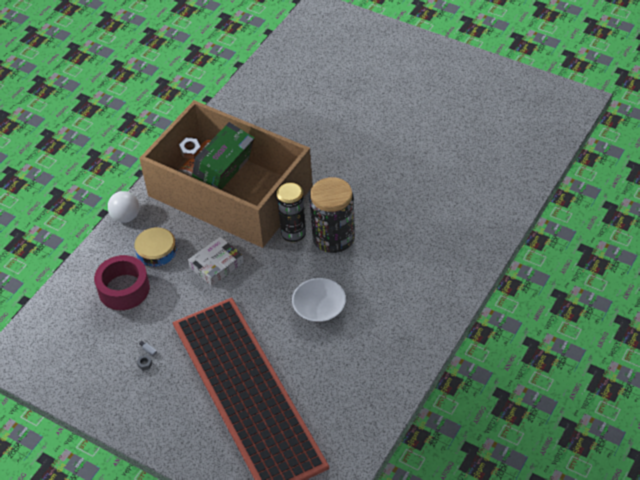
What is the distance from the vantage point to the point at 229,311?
7.944 feet

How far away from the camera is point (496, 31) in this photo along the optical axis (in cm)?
399.8

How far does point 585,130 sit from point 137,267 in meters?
1.042

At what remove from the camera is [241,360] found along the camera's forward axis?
2.349m

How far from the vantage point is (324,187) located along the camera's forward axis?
8.035ft

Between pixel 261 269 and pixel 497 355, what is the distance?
92.7cm

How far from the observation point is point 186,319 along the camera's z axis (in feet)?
7.930

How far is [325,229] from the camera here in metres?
2.465

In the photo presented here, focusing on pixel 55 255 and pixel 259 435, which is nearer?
pixel 259 435

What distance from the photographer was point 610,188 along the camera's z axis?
3539mm

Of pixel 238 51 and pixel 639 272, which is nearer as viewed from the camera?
pixel 639 272

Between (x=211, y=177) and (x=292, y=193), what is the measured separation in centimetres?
18.6

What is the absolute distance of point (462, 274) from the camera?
2477 mm

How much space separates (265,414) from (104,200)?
1500 millimetres

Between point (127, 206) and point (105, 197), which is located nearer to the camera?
point (127, 206)

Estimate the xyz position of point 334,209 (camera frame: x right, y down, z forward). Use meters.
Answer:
(0.029, -0.061, 2.420)

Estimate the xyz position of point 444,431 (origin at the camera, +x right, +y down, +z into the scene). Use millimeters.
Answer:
(312, 480, 3047)

